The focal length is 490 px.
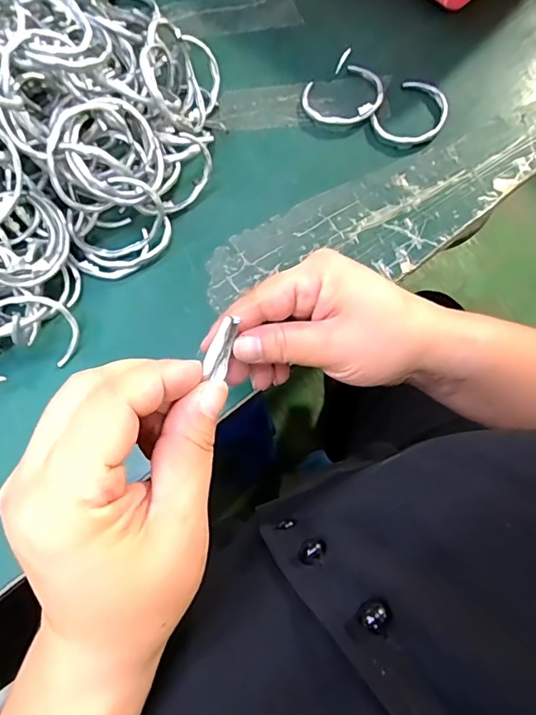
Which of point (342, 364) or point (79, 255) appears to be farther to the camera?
point (79, 255)

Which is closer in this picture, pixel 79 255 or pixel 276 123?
pixel 79 255

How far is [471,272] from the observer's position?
1.151 m

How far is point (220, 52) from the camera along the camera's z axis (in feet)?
1.351

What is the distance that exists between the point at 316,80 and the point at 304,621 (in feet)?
1.333

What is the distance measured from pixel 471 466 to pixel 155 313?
23.6cm

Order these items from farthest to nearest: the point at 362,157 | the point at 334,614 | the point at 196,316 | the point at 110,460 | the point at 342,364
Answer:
1. the point at 362,157
2. the point at 196,316
3. the point at 342,364
4. the point at 334,614
5. the point at 110,460

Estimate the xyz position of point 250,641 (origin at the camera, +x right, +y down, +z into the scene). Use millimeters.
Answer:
(-7, 106, 186)

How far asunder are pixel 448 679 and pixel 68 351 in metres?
0.291

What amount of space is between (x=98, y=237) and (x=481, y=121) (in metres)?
0.326

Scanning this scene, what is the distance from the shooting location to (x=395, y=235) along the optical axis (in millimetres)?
376

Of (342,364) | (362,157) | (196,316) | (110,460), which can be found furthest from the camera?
(362,157)

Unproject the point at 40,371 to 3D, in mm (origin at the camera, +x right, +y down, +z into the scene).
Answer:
(-158, 9, 339)

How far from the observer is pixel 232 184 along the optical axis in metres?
0.382

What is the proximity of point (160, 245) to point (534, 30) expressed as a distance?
39.1cm

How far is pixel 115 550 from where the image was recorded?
15.5 centimetres

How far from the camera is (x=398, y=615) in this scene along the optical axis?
0.166 metres

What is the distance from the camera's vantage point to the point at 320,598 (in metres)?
0.184

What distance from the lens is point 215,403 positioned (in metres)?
0.185

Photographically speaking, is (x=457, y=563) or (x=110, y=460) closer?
(x=110, y=460)

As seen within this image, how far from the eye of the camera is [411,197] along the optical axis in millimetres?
385

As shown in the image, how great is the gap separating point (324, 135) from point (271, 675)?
1.212 ft

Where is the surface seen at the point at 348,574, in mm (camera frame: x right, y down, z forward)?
(30, 82, 187)
